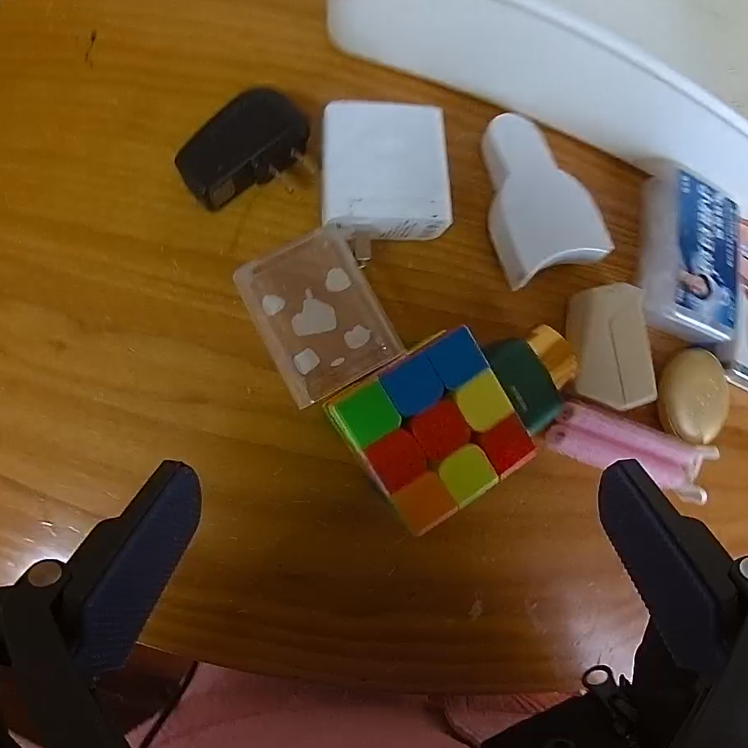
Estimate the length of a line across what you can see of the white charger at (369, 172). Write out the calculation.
Physical size ≈ 5.4 cm
Endpoints: (321, 172), (449, 172)
Size in pixels = 449 − 321 = 128 px
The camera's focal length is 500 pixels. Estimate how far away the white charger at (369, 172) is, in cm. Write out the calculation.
Depth = focal length × physical size / size in pixels = 500 × 5.4 / 128 = 21.1 cm
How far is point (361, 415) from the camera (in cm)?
16.3
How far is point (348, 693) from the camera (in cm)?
20.0
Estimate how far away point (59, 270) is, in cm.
19.5
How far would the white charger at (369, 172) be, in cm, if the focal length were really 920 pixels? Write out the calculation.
Depth = focal length × physical size / size in pixels = 920 × 5.4 / 128 = 38.8 cm
